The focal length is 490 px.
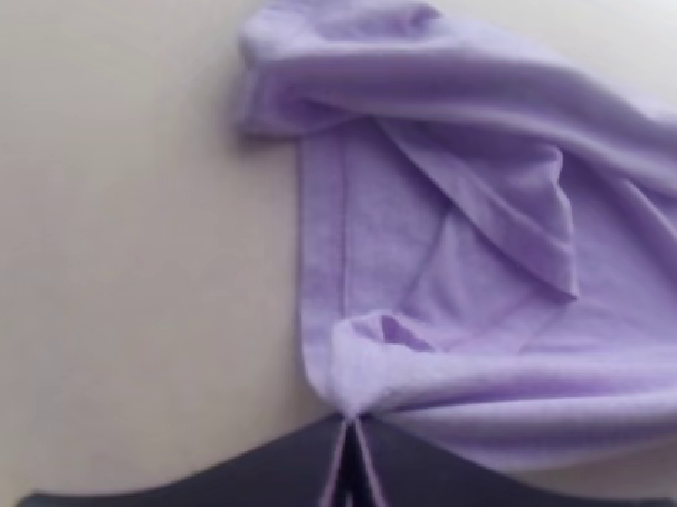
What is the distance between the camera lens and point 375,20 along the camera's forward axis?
0.211 metres

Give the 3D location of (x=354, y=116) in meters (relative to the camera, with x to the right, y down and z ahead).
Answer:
(0.007, -0.063, 0.217)

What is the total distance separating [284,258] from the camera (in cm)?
20.7

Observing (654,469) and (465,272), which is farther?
(654,469)

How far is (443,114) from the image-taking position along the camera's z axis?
0.214 metres

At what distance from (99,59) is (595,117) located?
253 millimetres

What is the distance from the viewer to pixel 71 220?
0.184 m

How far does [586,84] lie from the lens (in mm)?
226

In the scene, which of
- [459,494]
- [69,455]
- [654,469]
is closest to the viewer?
[459,494]

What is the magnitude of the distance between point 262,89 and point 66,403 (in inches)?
5.97

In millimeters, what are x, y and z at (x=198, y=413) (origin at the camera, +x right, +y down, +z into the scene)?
(-57, 64, 187)

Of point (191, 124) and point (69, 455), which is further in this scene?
point (191, 124)

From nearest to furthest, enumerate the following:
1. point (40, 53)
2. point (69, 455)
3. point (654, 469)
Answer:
point (69, 455)
point (40, 53)
point (654, 469)

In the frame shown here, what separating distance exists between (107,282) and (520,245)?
0.181 meters

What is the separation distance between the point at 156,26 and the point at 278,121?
3.18 inches

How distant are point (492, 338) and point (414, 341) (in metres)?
0.040

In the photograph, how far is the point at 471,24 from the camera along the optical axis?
221 mm

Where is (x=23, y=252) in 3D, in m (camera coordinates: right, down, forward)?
(-0.132, -0.003, 0.176)

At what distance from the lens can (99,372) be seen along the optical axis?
0.583 feet

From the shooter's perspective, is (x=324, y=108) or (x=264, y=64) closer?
(x=264, y=64)

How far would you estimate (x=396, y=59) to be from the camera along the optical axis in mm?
199

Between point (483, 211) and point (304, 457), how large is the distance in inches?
6.52

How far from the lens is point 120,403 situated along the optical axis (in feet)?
0.584
